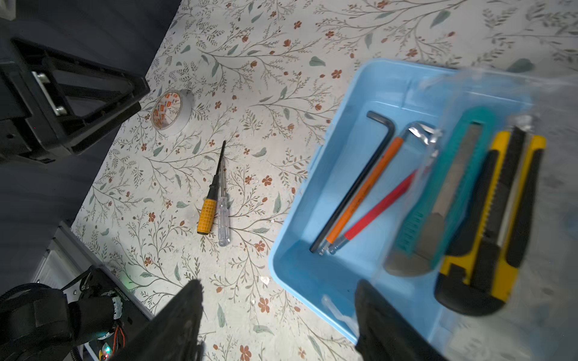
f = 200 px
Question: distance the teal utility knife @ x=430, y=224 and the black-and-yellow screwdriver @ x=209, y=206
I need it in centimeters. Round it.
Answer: It comes to 30 centimeters.

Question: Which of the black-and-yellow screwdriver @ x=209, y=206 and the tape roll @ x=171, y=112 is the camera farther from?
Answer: My answer is the tape roll.

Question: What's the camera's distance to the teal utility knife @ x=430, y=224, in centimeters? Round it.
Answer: Maybe 17 centimeters.

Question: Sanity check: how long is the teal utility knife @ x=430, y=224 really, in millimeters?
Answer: I'd say 154 millimeters.

